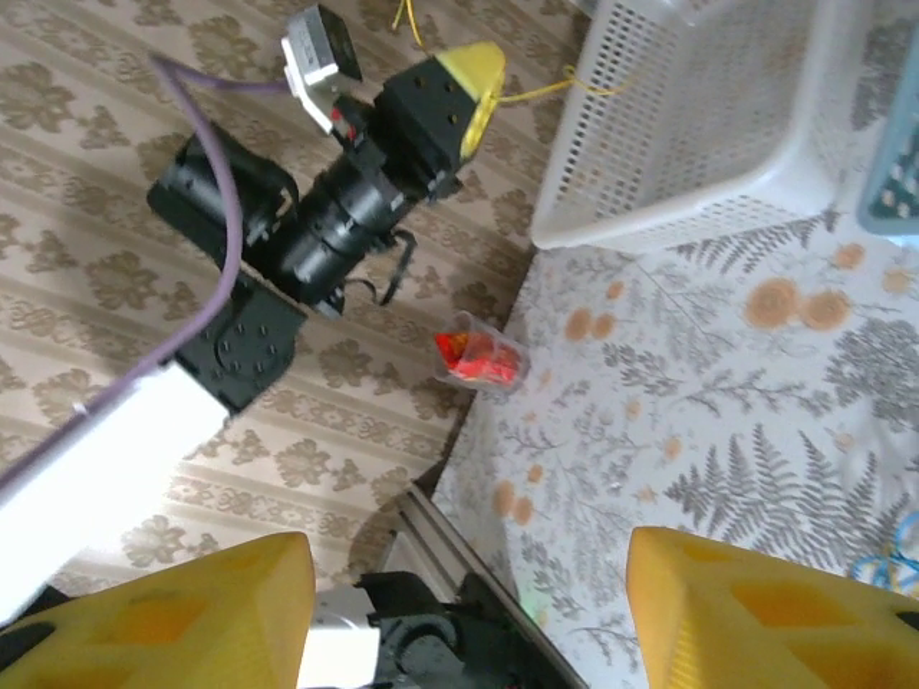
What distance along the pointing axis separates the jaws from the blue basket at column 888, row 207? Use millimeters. Estimated 223mm.
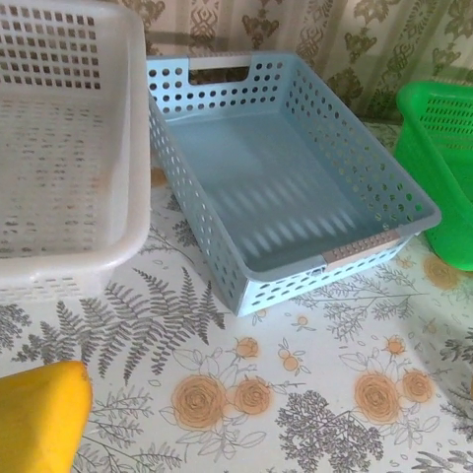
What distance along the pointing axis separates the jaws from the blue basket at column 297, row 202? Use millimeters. Estimated 341mm.
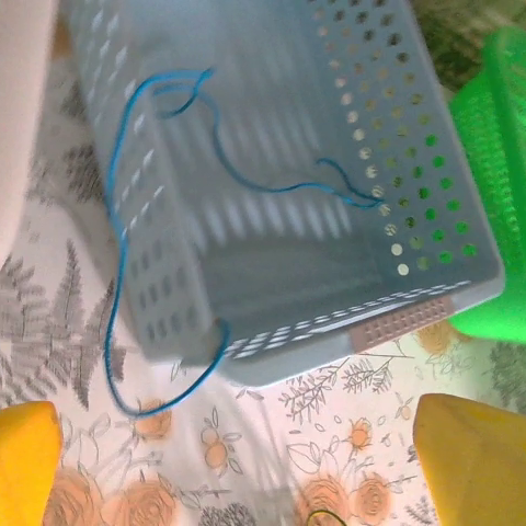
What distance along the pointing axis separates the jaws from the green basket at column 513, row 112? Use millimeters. Estimated 228mm.
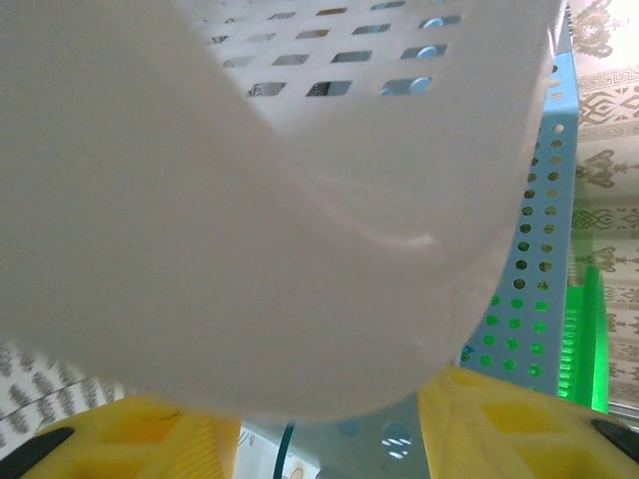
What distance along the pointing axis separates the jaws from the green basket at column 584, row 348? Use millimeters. Estimated 156mm.
